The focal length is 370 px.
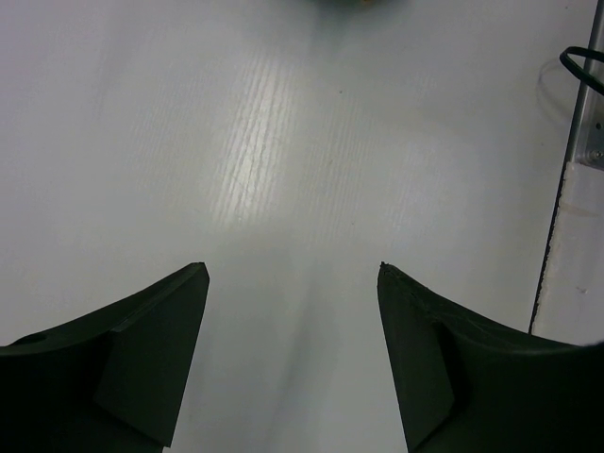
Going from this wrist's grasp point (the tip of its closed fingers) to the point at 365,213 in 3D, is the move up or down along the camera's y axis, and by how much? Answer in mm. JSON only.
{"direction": "up", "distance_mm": 31}

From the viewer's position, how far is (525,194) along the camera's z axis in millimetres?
360

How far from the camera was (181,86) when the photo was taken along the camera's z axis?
30.8cm

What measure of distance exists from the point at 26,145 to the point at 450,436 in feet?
1.134

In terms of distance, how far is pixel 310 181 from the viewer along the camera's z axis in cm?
32.6

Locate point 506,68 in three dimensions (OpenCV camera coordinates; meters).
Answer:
(0.196, -0.155, 0.358)

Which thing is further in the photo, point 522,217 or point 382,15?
point 522,217

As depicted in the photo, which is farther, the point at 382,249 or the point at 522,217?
the point at 522,217

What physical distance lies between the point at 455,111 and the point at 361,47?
0.106 meters

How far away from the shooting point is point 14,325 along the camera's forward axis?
0.941 ft

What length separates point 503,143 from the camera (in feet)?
1.170

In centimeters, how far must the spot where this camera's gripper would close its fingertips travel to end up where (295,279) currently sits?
17.6

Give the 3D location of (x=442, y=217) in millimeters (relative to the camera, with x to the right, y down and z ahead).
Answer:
(128, -9, 346)

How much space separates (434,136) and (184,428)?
0.338 meters

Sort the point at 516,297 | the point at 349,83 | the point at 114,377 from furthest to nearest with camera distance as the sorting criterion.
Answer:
1. the point at 516,297
2. the point at 349,83
3. the point at 114,377

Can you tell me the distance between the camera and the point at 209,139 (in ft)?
1.023

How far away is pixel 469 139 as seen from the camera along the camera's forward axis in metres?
0.351

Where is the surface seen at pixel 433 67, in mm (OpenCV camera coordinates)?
(120, -150, 345)

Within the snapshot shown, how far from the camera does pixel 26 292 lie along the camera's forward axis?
288 millimetres

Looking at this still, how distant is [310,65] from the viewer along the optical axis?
1.071 ft

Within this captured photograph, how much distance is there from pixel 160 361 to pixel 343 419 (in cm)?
27.1

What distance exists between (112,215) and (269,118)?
15.3 cm

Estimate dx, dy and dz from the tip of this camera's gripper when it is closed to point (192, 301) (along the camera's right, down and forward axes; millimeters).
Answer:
(-34, 8, -16)

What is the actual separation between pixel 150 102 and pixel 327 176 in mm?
161

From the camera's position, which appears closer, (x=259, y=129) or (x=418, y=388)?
(x=418, y=388)

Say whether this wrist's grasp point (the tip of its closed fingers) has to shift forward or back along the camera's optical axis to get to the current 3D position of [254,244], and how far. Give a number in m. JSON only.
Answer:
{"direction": "forward", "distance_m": 0.168}

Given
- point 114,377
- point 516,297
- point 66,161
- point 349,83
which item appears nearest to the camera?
point 114,377
